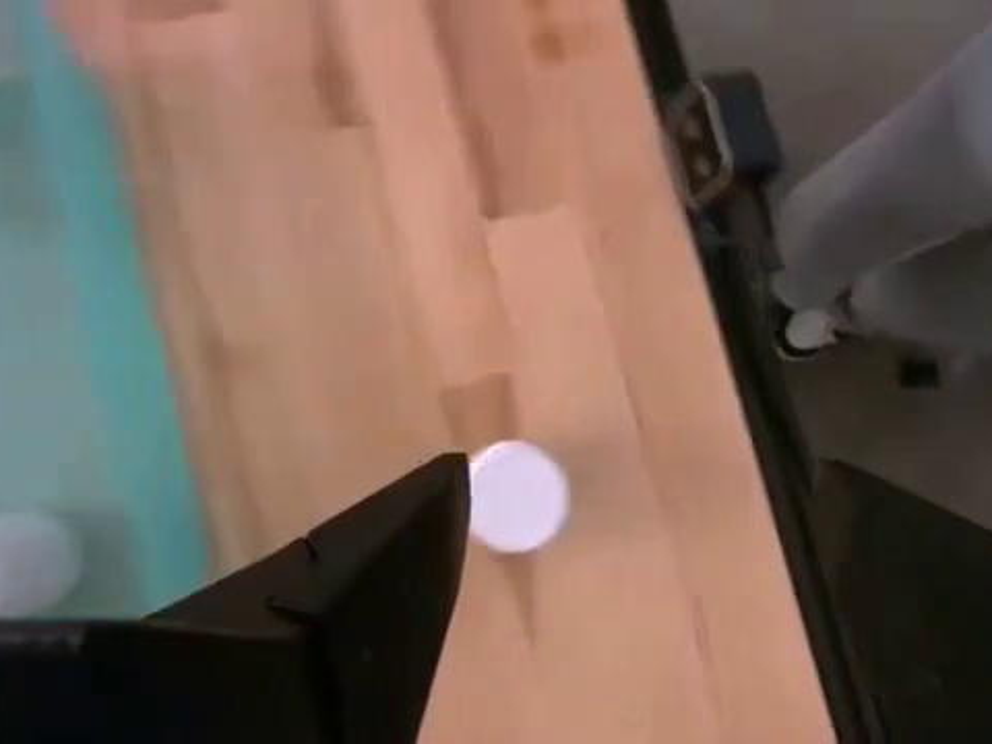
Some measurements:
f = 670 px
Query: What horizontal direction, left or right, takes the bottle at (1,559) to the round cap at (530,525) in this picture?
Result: right
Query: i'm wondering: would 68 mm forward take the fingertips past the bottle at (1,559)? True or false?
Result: false
